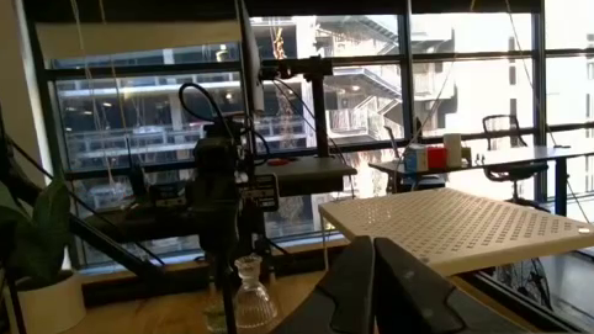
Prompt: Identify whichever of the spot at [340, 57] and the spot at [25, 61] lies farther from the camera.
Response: spot at [340, 57]

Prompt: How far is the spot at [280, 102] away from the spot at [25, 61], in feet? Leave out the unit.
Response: 6.1

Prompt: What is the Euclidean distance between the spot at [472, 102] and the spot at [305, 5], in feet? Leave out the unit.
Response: 6.0

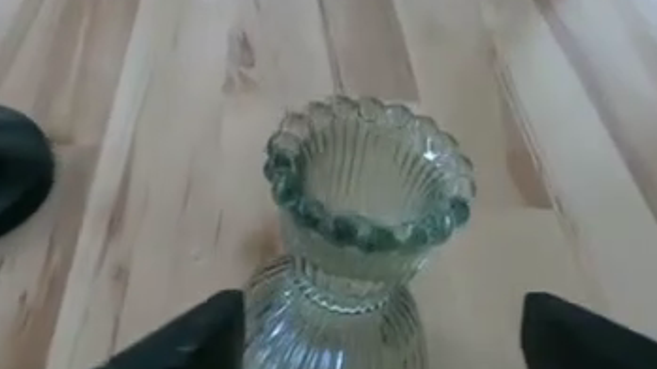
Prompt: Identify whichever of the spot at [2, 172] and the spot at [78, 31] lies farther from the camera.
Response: spot at [78, 31]

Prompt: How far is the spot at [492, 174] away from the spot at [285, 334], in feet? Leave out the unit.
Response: 0.5

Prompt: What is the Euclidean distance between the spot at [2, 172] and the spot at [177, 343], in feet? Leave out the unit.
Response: 0.5

